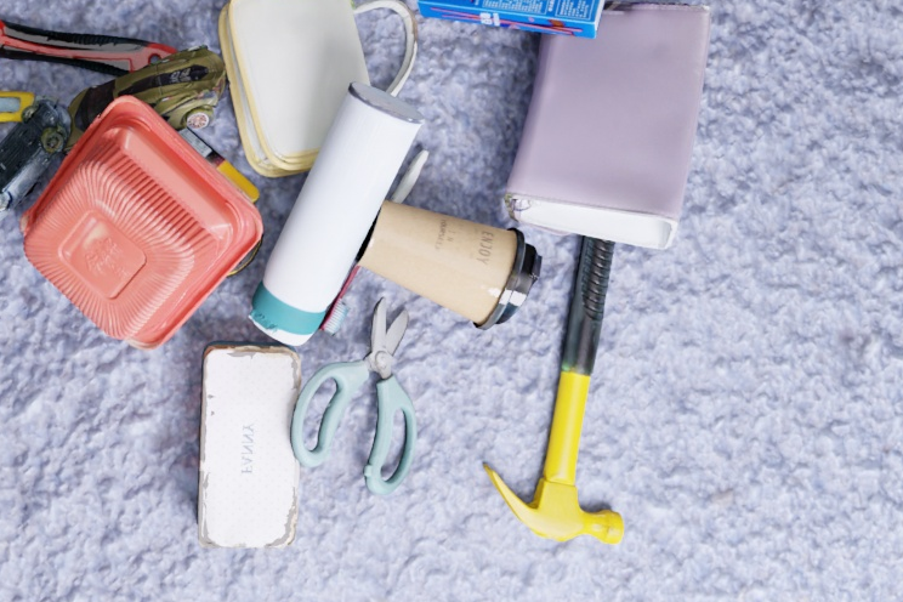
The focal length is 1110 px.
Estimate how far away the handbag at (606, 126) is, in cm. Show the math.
Edge pixels: (633, 4), (589, 237)
Actual span across the line of sight: about 20.4 cm
Span in the image = sqrt((633 - 589)^2 + (237 - 4)^2) = 237 px
Distance from the camera = focal length * actual span / span in the image = 1110 * 20.4 / 237 = 95.5 cm
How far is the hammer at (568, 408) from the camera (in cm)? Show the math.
Edge pixels: (584, 237), (593, 537)
Actual span across the line of sight: about 26.7 cm
Span in the image = sqrt((593 - 584)^2 + (537 - 237)^2) = 300 px
Distance from the camera = focal length * actual span / span in the image = 1110 * 26.7 / 300 = 98.8 cm
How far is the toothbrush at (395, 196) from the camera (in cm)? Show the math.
Edge pixels: (424, 147), (327, 333)
Actual span across the line of sight: about 18.6 cm
Span in the image = sqrt((424 - 327)^2 + (333 - 147)^2) = 210 px
Distance from the camera = focal length * actual span / span in the image = 1110 * 18.6 / 210 = 98.3 cm
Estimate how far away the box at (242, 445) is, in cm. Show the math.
Edge pixels: (253, 344), (247, 548)
Actual span across the line of sight: about 17.3 cm
Span in the image = sqrt((253 - 247)^2 + (548 - 344)^2) = 204 px
Distance from the camera = focal length * actual span / span in the image = 1110 * 17.3 / 204 = 94.1 cm
